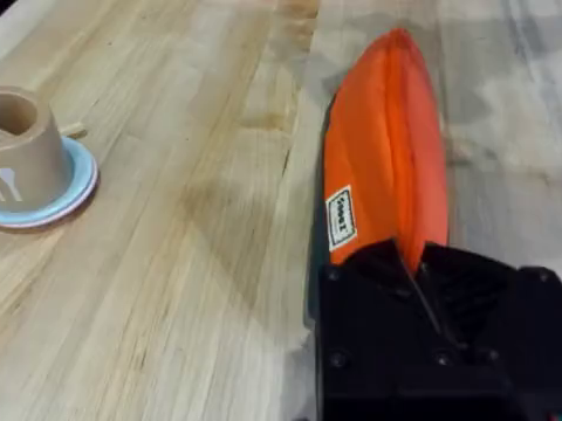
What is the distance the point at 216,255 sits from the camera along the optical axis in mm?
288

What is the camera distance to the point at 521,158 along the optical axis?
349mm

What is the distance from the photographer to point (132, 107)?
37.5 centimetres

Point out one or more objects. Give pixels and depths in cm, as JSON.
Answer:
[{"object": "pale blue coaster", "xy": [69, 194], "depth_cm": 29.8}, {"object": "tan cup", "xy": [6, 147], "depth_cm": 25.1}]

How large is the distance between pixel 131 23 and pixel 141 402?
14.79 inches

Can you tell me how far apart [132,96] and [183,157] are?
0.292ft

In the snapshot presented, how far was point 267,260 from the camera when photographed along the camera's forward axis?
0.287 m

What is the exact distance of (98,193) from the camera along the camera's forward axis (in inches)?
12.50

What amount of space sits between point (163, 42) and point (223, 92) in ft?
0.324

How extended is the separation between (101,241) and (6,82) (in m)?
0.204

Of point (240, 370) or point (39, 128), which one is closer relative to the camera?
point (240, 370)

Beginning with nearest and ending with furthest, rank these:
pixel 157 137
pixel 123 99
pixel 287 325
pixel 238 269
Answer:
pixel 287 325
pixel 238 269
pixel 157 137
pixel 123 99

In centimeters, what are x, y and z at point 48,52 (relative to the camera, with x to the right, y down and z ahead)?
(-21.9, -15.0, 41.8)

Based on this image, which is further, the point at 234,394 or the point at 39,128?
the point at 39,128

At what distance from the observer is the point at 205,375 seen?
0.793ft

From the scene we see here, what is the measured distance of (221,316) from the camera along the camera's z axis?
0.263m

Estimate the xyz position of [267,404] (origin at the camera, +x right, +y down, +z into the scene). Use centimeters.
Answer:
(-0.7, 10.6, 23.3)

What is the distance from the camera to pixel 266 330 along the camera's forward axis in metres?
0.258
